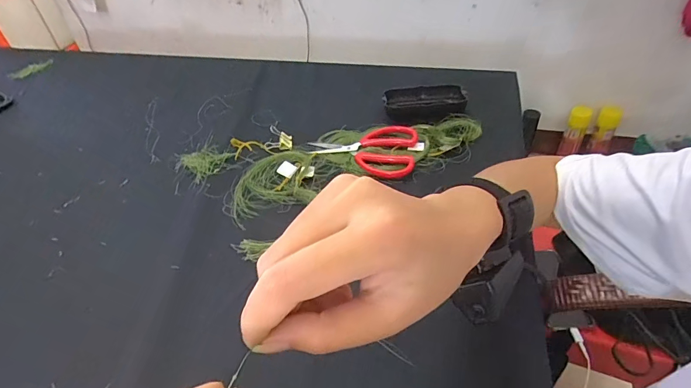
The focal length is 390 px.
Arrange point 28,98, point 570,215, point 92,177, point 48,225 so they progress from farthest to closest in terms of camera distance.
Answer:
1. point 28,98
2. point 92,177
3. point 48,225
4. point 570,215

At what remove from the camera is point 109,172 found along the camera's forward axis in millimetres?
502

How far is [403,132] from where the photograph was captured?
0.501 meters

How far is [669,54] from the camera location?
1.176m

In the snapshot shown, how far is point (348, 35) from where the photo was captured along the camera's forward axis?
1212 mm

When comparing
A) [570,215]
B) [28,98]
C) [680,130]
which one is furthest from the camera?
[680,130]

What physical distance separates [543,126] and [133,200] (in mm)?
1267

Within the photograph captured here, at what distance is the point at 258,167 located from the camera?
482 millimetres

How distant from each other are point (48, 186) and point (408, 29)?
98.2 cm

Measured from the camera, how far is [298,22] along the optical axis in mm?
1245

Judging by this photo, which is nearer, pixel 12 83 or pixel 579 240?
pixel 579 240

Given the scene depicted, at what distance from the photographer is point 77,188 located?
0.483 m

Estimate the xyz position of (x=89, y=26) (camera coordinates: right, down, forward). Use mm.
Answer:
(-1015, -666, 1552)

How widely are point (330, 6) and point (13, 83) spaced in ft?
2.626

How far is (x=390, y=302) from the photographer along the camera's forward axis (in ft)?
0.528

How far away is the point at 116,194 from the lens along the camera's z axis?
1.550ft

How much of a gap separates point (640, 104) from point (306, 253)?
1447 mm

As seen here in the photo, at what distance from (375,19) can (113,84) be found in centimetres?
72.4

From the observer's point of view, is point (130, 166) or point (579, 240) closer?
point (579, 240)

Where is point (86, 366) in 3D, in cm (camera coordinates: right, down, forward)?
(-21.0, 14.0, 31.8)

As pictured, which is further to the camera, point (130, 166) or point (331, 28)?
point (331, 28)

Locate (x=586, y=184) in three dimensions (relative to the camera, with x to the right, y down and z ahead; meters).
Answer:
(0.186, -0.007, 0.302)

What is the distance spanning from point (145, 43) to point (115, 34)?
0.124 metres
